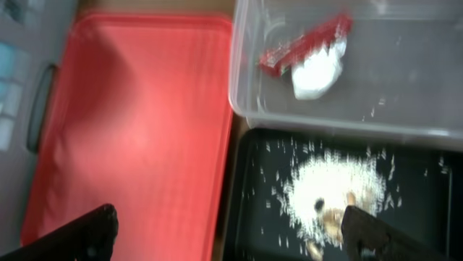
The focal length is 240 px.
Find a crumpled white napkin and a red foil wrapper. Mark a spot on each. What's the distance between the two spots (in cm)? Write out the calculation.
Crumpled white napkin: at (316, 72), depth: about 28.4 cm
Red foil wrapper: at (304, 45), depth: about 30.6 cm
Gap in the image plane: about 4.2 cm
Depth gap = 30.6 - 28.4 = 2.2 cm
Total distance = sqrt(gap in the image plane^2 + depth gap^2) = sqrt(4.2^2 + 2.2^2) = 4.7 cm
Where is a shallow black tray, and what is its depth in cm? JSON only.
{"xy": [253, 181], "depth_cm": 31.8}
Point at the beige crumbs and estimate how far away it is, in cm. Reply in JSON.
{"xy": [333, 221], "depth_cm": 28.7}
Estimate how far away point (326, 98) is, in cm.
31.7
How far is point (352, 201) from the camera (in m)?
0.29
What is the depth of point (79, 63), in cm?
39.6
